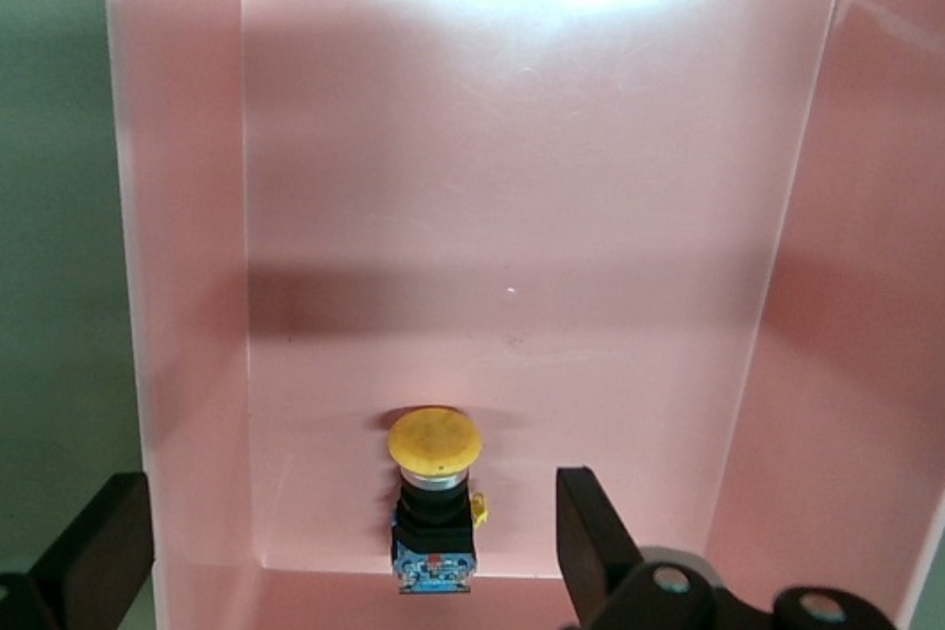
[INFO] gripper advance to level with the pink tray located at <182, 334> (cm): 5.6
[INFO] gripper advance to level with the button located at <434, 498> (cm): 11.3
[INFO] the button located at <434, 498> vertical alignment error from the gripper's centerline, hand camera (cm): down by 6.4
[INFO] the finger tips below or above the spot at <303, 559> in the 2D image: above
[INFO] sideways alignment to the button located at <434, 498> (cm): right by 2.6
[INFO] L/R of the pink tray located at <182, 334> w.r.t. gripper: left
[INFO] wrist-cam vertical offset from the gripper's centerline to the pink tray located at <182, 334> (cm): up by 2.1
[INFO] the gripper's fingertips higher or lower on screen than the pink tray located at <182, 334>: lower
